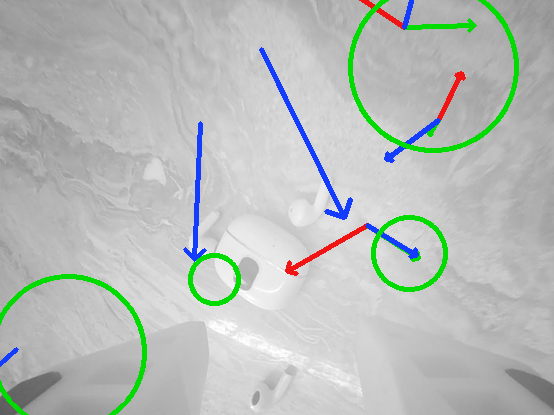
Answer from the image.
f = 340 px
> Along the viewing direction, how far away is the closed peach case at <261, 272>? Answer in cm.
approximately 18.0 cm
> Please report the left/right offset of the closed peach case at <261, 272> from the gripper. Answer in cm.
0.9 cm to the left
